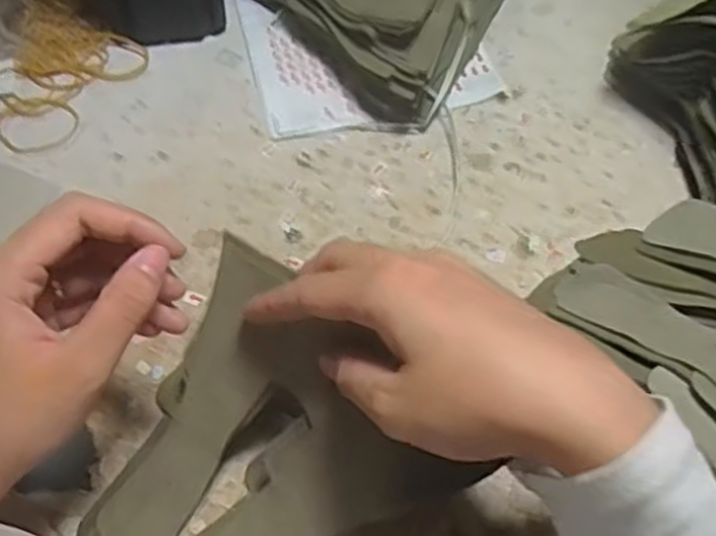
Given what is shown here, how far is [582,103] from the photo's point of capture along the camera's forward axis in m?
0.49

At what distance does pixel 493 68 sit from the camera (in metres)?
0.51

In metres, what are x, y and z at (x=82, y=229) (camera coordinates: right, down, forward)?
(-0.100, -0.014, 0.287)

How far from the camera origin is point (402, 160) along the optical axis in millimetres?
471

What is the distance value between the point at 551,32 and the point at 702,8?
140mm

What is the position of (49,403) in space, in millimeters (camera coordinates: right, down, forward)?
(-106, 47, 269)

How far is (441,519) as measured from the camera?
0.35 m

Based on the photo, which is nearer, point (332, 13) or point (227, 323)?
point (227, 323)

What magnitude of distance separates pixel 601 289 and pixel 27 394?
0.26 m

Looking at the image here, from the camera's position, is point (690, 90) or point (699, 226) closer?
point (699, 226)

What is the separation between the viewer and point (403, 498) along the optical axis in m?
0.30

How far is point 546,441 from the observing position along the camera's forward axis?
234 millimetres

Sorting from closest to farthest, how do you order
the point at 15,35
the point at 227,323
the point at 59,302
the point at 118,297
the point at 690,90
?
the point at 118,297
the point at 59,302
the point at 227,323
the point at 690,90
the point at 15,35

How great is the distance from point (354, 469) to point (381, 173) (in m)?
0.21

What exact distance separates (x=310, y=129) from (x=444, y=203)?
0.10m

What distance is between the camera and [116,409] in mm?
380

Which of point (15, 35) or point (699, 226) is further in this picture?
point (15, 35)

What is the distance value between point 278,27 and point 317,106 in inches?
2.92

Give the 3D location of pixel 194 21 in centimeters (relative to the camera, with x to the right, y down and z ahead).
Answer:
(-10.3, -15.4, 50.2)

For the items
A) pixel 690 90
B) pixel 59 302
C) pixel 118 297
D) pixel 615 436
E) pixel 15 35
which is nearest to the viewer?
pixel 615 436

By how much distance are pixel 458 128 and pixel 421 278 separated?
238 mm

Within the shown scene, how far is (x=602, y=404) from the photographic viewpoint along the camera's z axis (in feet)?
0.76

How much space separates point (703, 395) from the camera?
0.32 metres
